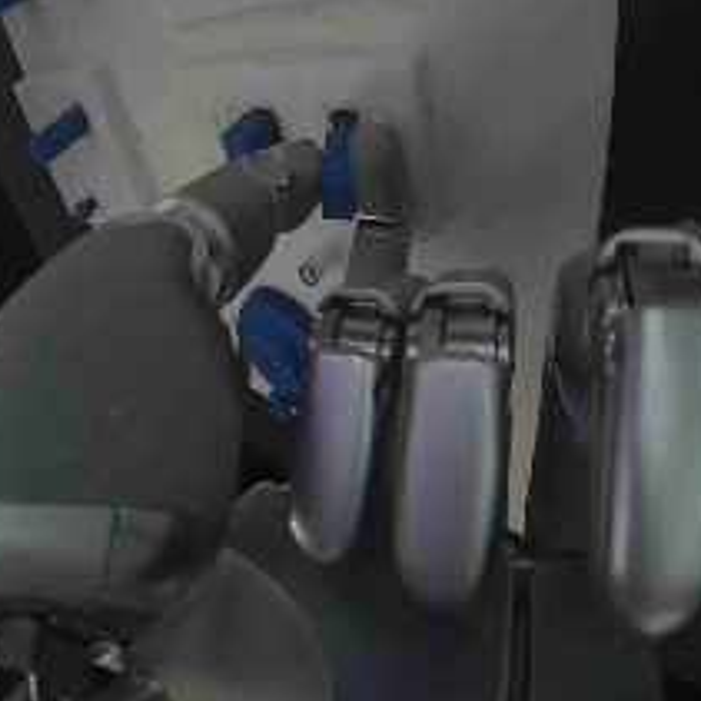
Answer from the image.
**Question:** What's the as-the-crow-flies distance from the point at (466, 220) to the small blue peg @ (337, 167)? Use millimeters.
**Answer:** 45

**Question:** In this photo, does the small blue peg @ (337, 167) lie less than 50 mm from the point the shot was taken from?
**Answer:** no

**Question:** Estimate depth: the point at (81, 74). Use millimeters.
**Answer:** 195

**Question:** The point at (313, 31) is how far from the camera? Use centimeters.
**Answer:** 12.7

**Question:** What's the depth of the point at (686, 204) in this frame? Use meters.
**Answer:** 0.104

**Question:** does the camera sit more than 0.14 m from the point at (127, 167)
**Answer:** yes

